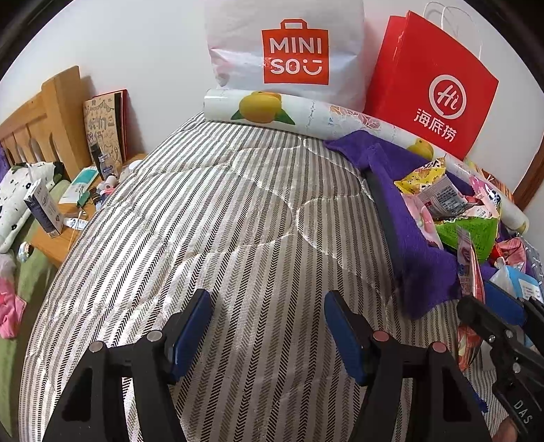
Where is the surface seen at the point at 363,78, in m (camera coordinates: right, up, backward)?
(0.143, 0.226, -0.261)

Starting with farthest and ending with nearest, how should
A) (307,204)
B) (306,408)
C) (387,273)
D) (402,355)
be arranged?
(307,204) → (387,273) → (306,408) → (402,355)

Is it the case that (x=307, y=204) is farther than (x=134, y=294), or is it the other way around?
(x=307, y=204)

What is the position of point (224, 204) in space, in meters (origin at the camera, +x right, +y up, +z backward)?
(-0.039, 0.014, -0.175)

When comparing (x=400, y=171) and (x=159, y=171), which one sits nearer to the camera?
(x=159, y=171)

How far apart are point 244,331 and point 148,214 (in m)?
0.12

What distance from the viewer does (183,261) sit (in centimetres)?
13.2

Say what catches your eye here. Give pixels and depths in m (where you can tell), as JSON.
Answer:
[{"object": "red paper bag", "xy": [432, 86]}, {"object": "towel", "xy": [400, 229], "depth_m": 0.130}, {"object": "striped mattress", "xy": [229, 219], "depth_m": 0.164}, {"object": "wooden side table", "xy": [62, 237]}, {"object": "rolled fruit-print sheet", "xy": [299, 114], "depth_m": 0.261}, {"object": "white MINISO bag", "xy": [292, 51]}]

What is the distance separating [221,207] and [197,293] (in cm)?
8.1

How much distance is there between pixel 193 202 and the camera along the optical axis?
6.74 inches

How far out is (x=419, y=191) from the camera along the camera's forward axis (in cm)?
20.7

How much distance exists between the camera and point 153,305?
10.7 cm

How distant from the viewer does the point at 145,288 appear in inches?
4.45

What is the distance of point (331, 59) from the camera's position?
227 mm

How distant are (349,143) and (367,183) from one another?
0.212 feet

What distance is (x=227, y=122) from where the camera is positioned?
291 millimetres

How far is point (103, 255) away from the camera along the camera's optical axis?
12.1 centimetres

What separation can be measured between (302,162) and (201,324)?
201 mm
